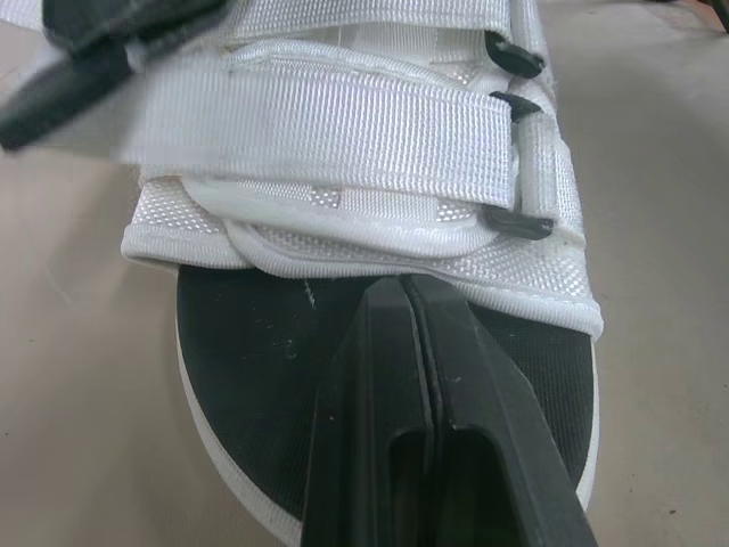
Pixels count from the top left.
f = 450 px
[request] In this picture, how far from the camera is the spot at pixel 250,248, in cm?
[reply] 9.7 cm
[request] In this picture, how far from the camera is the spot at pixel 726,344, in cm?
[reply] 10.4 cm
[request] In this picture, how far from the camera is the spot at pixel 412,328, in cm?
[reply] 6.8 cm
[request] In this picture, how far from the camera is the spot at pixel 93,491, in cm?
[reply] 8.8 cm
[request] In this picture, how far from the camera is the spot at pixel 255,358, in cm?
[reply] 9.3 cm
